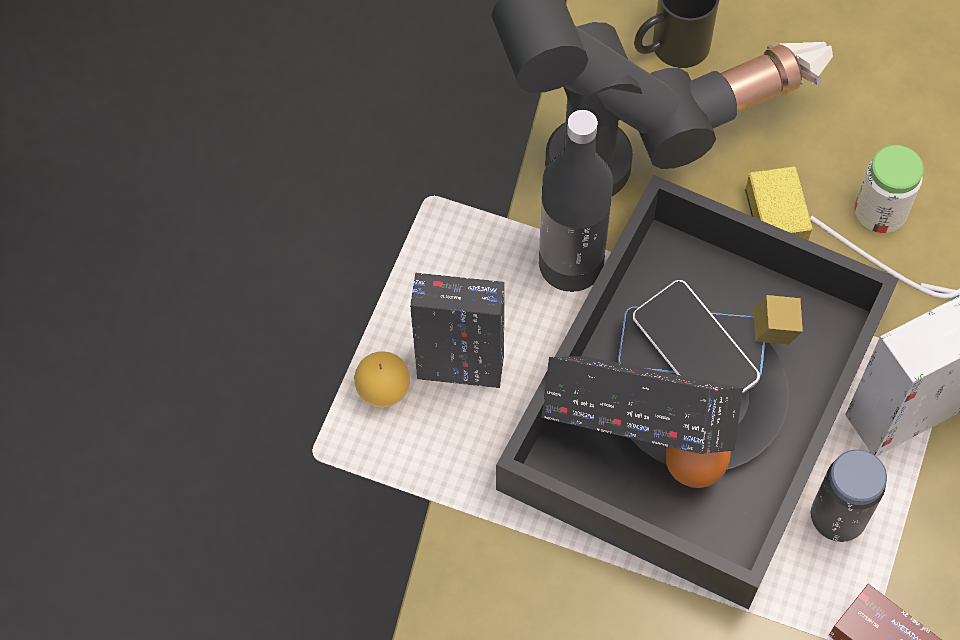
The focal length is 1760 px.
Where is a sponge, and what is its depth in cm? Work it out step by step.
Location: (779, 200)
Opposite edges: (751, 212), (804, 199)
Size in pixels = √((804 - 751)² + (212 - 199)²) = 55 px
Physical size ≈ 6.3 cm
Distance = focal length × physical size / size in pixels = 1760 × 6.3 / 55 = 201.6 cm
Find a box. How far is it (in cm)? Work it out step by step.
Location: (642, 404)
Opposite edges: (545, 385), (737, 424)
Size in pixels = √((737 - 545)² + (424 - 385)²) = 196 px
Physical size ≈ 21.3 cm
Distance = focal length × physical size / size in pixels = 1760 × 21.3 / 196 = 191.3 cm
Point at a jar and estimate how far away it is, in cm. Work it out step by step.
Location: (889, 188)
Opposite edges: (864, 178), (914, 198)
Size in pixels = √((914 - 864)² + (198 - 178)²) = 54 px
Physical size ≈ 6.0 cm
Distance = focal length × physical size / size in pixels = 1760 × 6.0 / 54 = 195.6 cm
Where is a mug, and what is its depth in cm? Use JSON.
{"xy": [680, 33], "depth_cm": 211.6}
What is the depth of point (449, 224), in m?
2.081
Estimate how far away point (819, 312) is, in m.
2.022
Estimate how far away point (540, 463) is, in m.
1.942
